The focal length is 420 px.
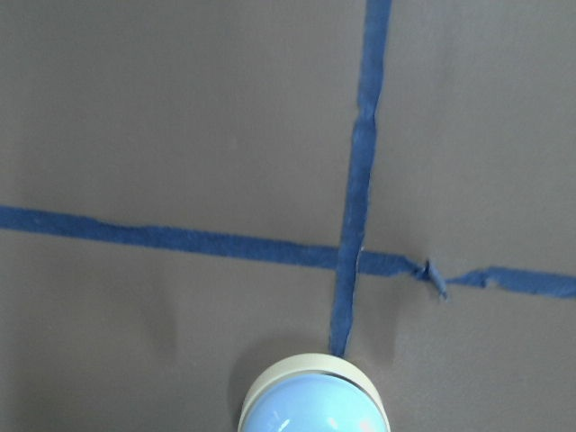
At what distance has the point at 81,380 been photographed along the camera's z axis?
185mm

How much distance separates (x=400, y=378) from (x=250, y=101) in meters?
0.133

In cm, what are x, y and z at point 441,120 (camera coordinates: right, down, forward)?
(6.2, -4.0, 17.1)

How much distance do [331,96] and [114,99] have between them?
3.52 inches

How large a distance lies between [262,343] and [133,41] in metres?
0.137

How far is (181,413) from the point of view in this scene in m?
0.183

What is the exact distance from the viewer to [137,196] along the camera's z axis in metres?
0.176

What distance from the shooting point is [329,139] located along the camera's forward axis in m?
0.172

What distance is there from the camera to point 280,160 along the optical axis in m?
0.173

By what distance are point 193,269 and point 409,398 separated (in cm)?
10.8

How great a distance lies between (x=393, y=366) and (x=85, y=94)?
0.173m

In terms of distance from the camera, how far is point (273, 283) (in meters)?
0.178

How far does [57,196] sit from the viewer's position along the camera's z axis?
0.177 metres

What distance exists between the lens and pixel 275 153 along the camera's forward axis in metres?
0.173

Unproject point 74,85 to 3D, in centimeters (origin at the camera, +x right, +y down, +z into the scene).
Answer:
(-8.8, -5.5, 17.3)

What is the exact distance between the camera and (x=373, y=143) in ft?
0.571

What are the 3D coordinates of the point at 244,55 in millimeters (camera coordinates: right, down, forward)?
(-18, -66, 170)

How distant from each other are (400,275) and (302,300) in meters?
0.043
